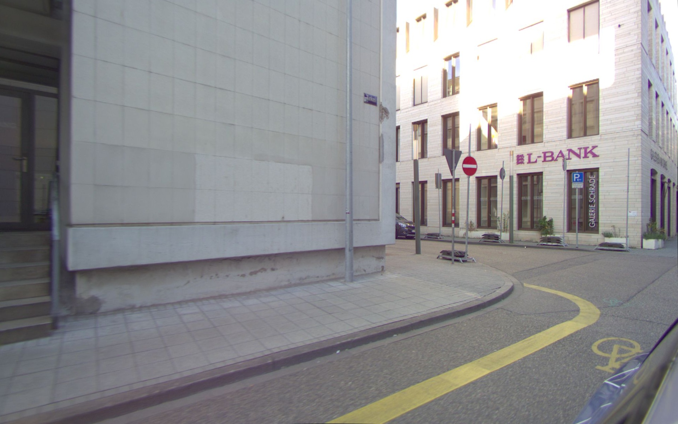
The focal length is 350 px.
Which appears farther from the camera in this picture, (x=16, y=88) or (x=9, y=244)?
(x=16, y=88)

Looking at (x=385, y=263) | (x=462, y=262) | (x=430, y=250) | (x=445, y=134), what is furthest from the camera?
(x=445, y=134)

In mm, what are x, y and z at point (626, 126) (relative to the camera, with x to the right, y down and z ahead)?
(13036, -3493, 15633)

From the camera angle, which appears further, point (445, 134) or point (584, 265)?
point (445, 134)

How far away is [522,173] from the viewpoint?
63.2 ft

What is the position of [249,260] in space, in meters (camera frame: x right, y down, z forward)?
(-1.40, 0.84, 5.82)

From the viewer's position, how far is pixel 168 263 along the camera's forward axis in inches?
198

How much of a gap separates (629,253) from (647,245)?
151 inches

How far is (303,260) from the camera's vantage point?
6561 millimetres

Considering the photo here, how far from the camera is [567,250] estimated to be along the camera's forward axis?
13.4 meters

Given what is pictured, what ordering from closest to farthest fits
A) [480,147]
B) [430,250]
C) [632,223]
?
1. [430,250]
2. [632,223]
3. [480,147]

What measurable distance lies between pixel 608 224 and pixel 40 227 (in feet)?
66.5

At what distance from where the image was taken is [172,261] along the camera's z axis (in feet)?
16.4

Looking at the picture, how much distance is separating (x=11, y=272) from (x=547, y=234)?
65.3 ft

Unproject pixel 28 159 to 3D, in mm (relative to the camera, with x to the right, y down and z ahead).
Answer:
(-4917, -753, 5627)

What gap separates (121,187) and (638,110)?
64.7ft

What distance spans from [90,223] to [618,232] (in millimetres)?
19567

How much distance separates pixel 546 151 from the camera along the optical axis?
18059 mm

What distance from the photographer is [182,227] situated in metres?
5.05

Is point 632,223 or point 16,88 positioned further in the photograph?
point 632,223

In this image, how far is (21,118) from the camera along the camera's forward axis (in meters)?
5.53

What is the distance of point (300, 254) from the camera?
650 cm

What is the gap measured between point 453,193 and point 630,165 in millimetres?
8938
